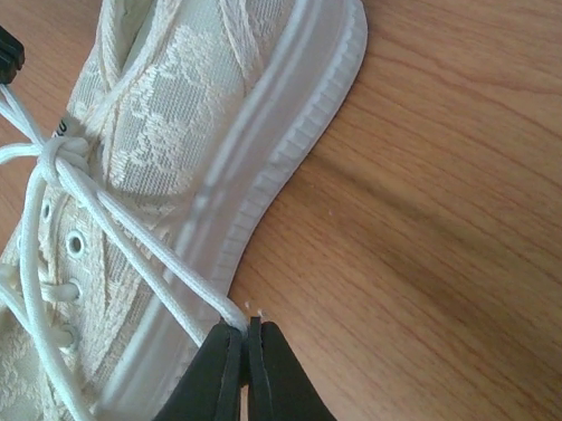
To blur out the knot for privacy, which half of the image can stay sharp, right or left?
Right.
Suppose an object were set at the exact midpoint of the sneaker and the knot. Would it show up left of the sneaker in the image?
Yes.
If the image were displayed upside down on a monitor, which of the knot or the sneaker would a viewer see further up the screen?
The knot.
